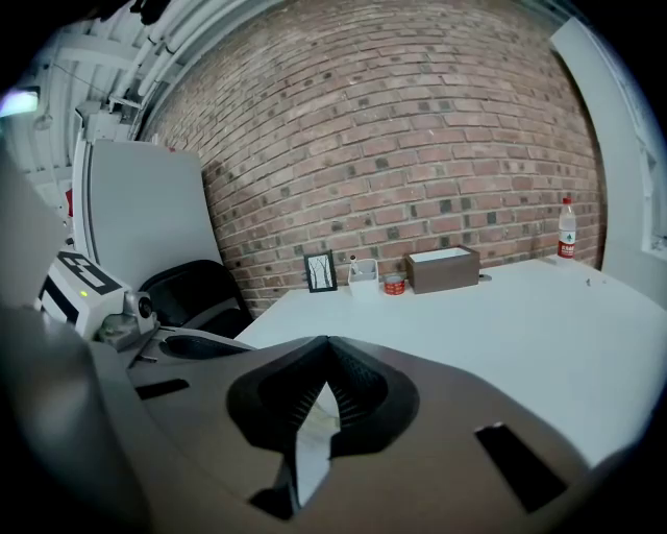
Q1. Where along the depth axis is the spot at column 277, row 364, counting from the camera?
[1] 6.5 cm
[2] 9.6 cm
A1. [1] 6.5 cm

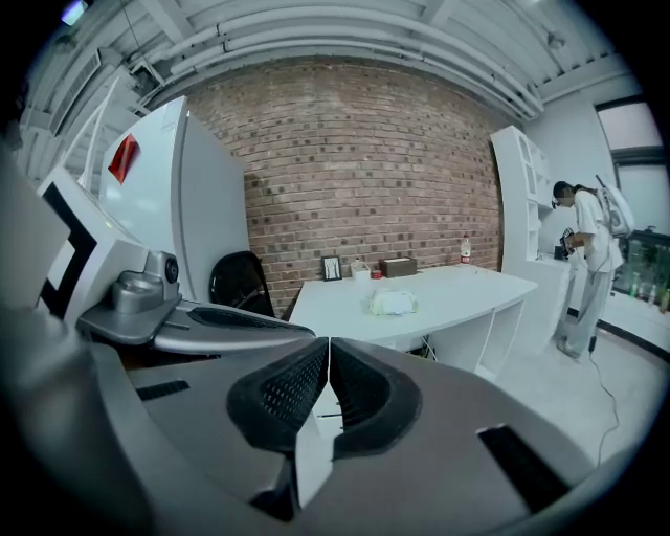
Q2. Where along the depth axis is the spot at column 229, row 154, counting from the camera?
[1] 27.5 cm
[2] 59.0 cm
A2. [2] 59.0 cm

